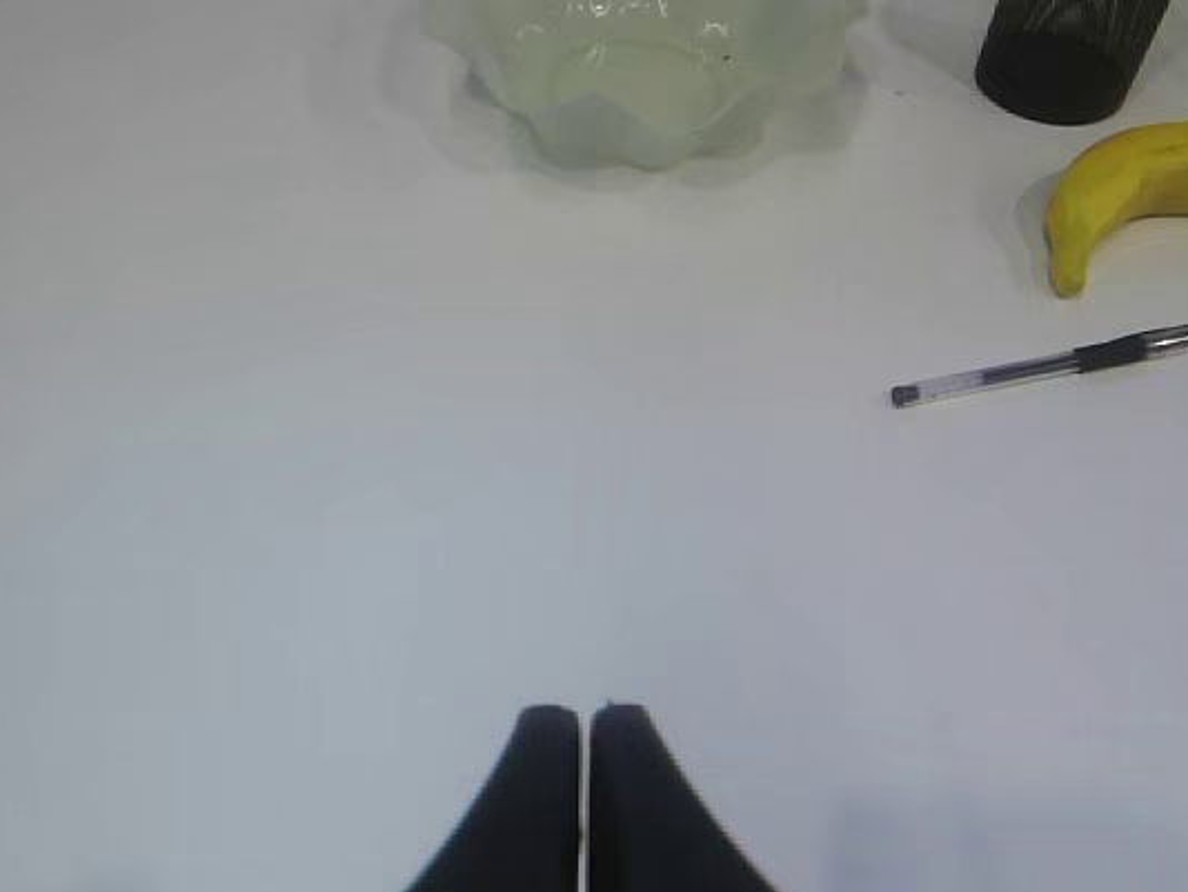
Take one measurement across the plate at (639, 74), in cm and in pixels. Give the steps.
Physical span ≈ 18.2 cm
Edges: (479, 85), (833, 85)
Span in the image = 833 - 479 = 354 px
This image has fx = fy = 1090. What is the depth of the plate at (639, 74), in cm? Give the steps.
Depth = focal length × physical span / span in the image = 1090 × 18.2 / 354 = 56.0 cm
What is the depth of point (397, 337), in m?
0.469
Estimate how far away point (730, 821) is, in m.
0.343
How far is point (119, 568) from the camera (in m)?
0.395
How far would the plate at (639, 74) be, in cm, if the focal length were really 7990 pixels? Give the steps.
Depth = focal length × physical span / span in the image = 7990 × 18.2 / 354 = 410.8 cm
